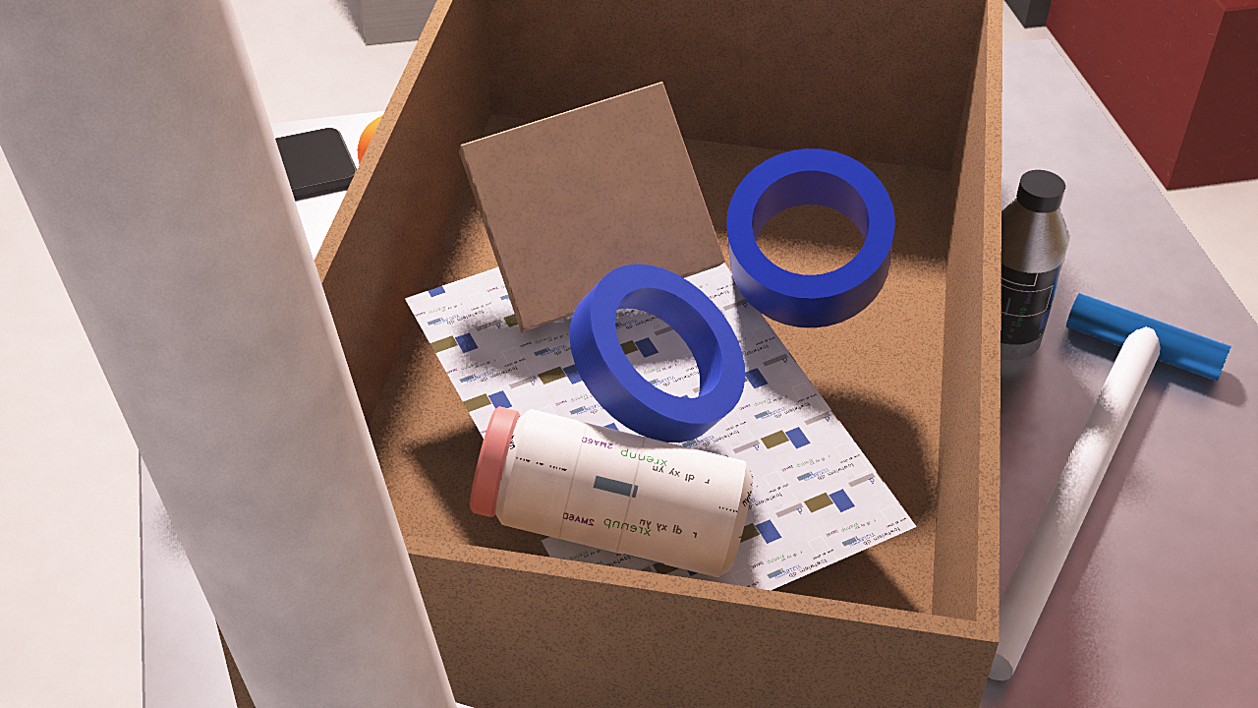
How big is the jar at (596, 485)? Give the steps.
Actual span ≈ 15.3 cm
Edges: (478, 457), (744, 522)
Span in pixels = √((744 − 478)² + (522 − 457)²) = 274 px
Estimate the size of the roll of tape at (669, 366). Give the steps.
Actual span ≈ 10.7 cm
Edges: (592, 289), (721, 418)
Span in pixels = √((721 − 592)² + (418 − 289)²) = 182 px
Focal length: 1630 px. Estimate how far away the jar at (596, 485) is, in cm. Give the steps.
Distance = focal length × actual span ÷ span in pixels = 1630 × 15.3 ÷ 274 = 91.0 cm
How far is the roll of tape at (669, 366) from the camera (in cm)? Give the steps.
Distance = focal length × actual span ÷ span in pixels = 1630 × 10.7 ÷ 182 = 95.8 cm
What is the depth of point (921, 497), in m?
1.059
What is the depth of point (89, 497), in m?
2.248
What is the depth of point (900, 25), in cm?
122.5
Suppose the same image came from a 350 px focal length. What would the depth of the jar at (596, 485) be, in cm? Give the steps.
Distance = focal length × actual span ÷ span in pixels = 350 × 15.3 ÷ 274 = 19.5 cm
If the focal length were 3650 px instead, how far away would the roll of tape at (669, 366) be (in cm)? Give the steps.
Distance = focal length × actual span ÷ span in pixels = 3650 × 10.7 ÷ 182 = 214.6 cm
